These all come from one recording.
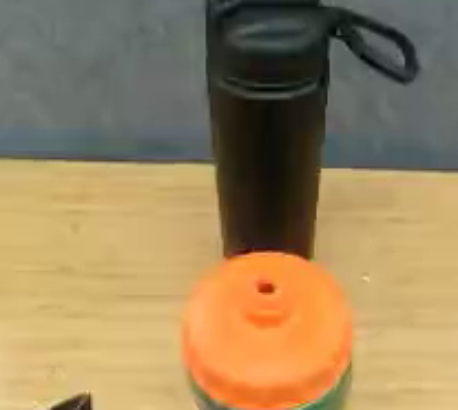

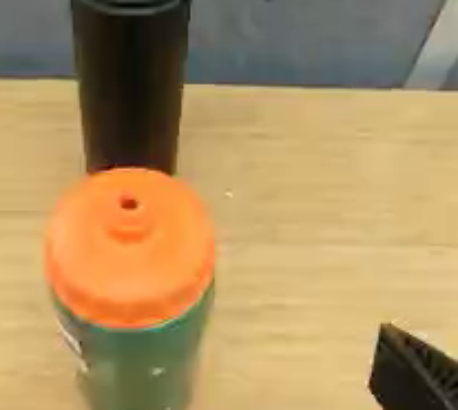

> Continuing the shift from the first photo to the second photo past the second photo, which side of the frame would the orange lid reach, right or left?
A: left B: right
A
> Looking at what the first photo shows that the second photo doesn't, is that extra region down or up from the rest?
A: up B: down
A
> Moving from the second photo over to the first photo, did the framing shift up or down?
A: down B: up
B
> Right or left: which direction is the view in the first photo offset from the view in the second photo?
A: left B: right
A
